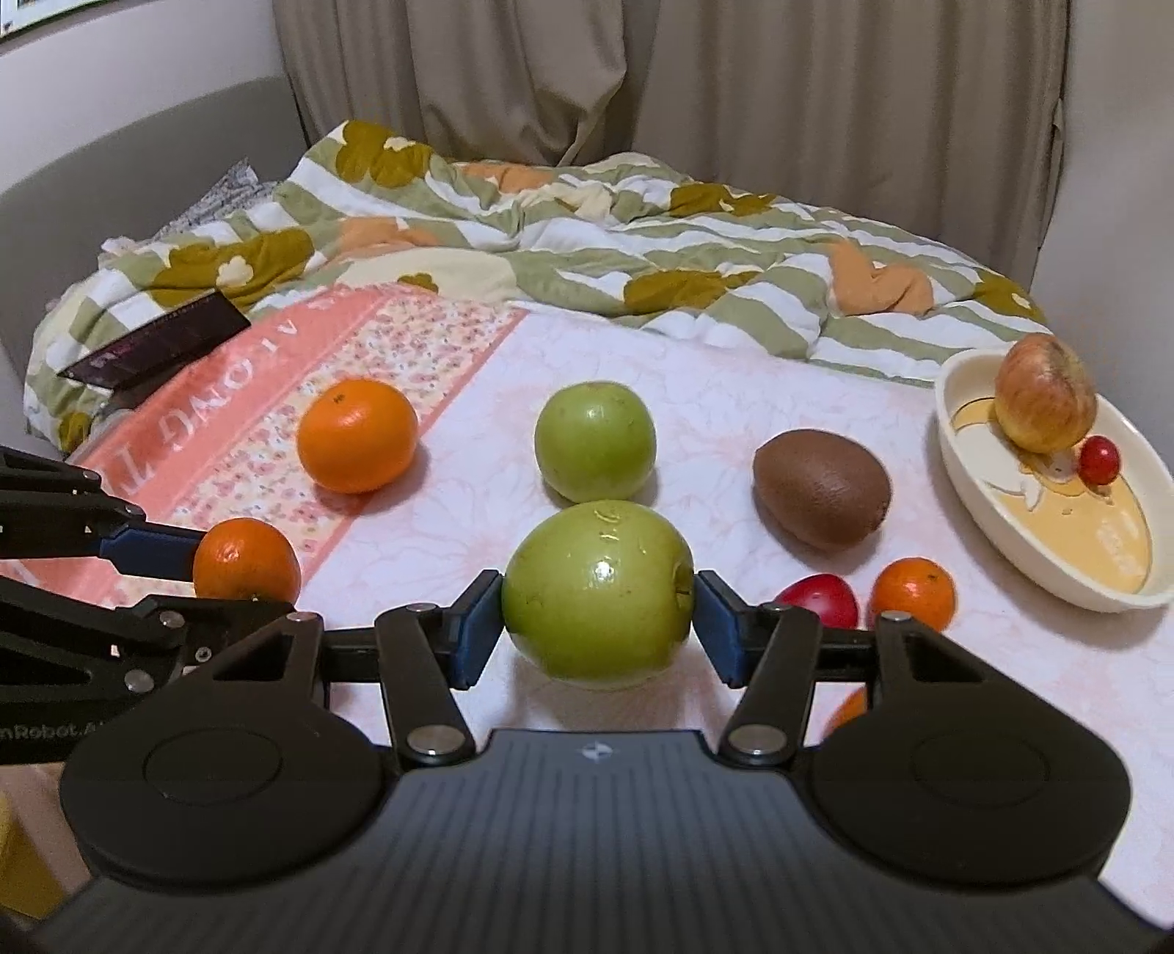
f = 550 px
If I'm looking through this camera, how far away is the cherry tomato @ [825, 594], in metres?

0.178 metres from the camera.

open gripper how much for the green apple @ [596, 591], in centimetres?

Approximately 4.5 centimetres.

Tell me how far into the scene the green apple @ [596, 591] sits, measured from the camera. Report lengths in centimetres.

Roughly 11.6 centimetres from the viewpoint.

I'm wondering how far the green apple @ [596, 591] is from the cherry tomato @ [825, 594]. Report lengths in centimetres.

Around 10.4 centimetres, point to point.

